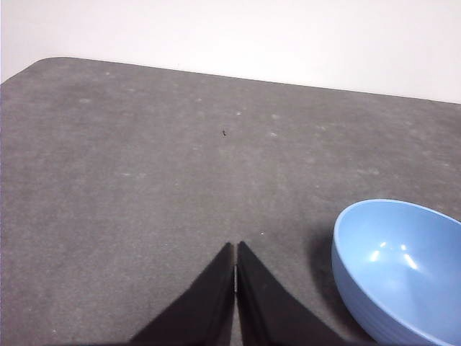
<question>Looking down the gripper's axis, how far ahead of the tips is the blue bowl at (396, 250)? [inches]</question>
<answer>5.6 inches.</answer>
<question>I need to line up with the blue bowl. How far sideways? [inches]</question>
<answer>Right by 5.5 inches.</answer>
